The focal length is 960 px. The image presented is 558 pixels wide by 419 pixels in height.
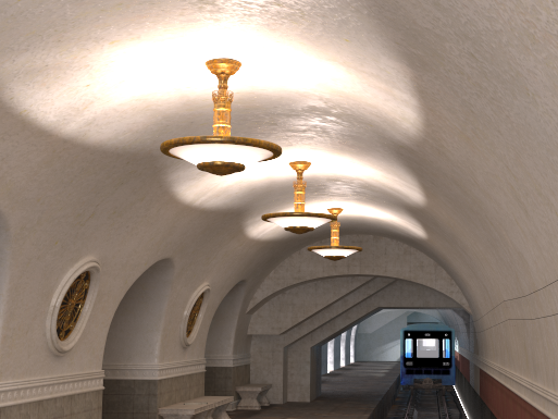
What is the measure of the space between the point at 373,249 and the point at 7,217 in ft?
45.3

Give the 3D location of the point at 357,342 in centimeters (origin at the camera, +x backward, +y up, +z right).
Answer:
(-5930, -820, 484)

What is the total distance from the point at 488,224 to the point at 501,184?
2.34 meters

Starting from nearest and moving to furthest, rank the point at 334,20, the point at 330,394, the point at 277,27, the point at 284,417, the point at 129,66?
the point at 334,20
the point at 277,27
the point at 129,66
the point at 284,417
the point at 330,394

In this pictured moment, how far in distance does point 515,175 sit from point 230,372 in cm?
1583

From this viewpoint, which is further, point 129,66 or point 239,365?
point 239,365

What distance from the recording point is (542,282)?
8101mm

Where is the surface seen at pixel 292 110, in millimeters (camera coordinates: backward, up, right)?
(-9823, 1005, 136)

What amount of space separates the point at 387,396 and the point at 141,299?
49.7ft

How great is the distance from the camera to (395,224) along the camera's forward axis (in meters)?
18.5

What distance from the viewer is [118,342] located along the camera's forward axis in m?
16.1

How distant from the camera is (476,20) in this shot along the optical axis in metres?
4.63

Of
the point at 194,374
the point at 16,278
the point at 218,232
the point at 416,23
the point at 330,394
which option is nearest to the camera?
the point at 416,23

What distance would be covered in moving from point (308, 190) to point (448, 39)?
10108 millimetres

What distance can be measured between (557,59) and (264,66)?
14.5 feet

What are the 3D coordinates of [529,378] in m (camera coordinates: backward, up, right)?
(-10.94, -1.95, 2.89)

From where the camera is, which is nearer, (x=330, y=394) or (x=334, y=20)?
(x=334, y=20)

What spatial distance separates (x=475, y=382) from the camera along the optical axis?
24.1m

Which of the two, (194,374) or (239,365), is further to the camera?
(239,365)

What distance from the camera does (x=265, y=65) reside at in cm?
819

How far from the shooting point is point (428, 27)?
5392 mm

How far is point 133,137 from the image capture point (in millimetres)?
9789

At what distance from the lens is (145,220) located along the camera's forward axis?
12.5 meters
